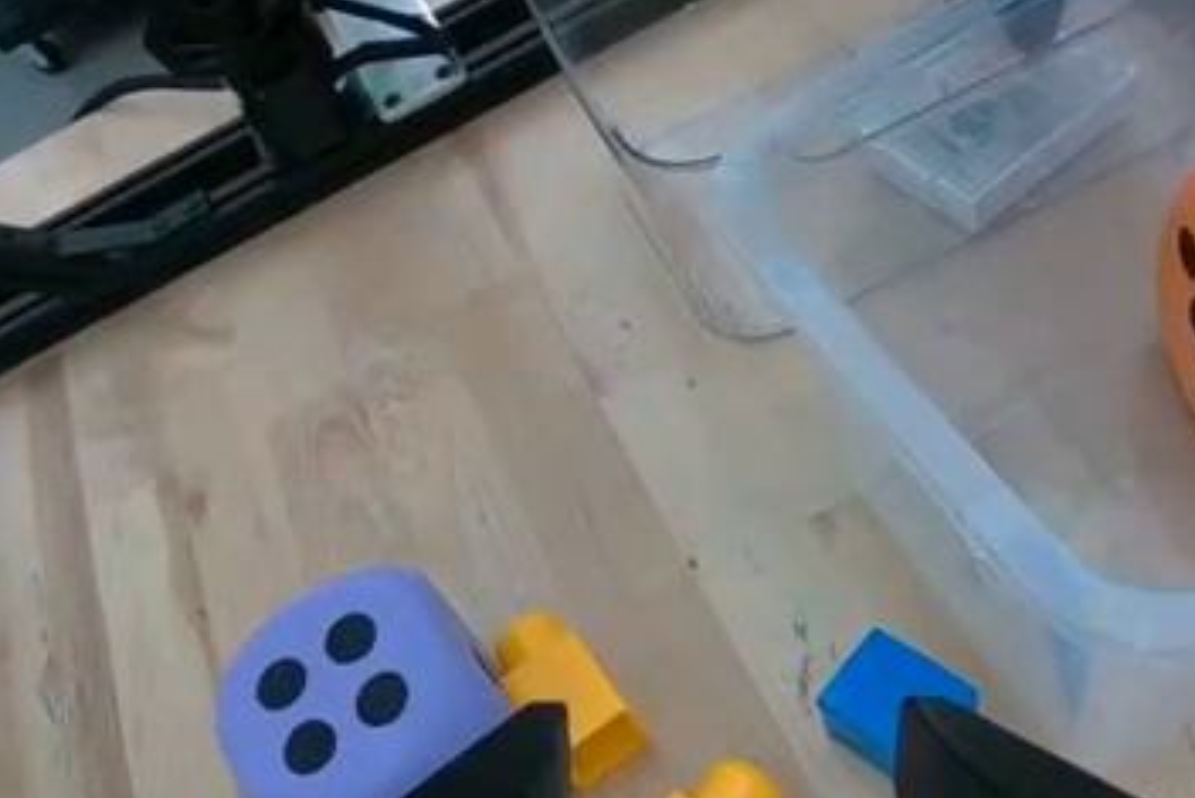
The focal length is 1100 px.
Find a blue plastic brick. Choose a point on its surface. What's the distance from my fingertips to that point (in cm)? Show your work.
Where the fingertips would meet: at (729, 740), depth: about 10.9 cm
Blue plastic brick: at (884, 670), depth: about 34.0 cm
Forward = object depth - fingertip depth = 34.0 - 10.9 = 23.1 cm
Right of the fingertips: about 7.0 cm
Down from the fingertips: about 1.8 cm
Total distance = sqrt(forward^2 + right^2 + down^2) = sqrt(23.1^2 + 7.0^2 + 1.8^2) = 24.2 cm
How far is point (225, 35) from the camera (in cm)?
50.0
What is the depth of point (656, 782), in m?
0.375
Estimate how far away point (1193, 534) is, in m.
0.366
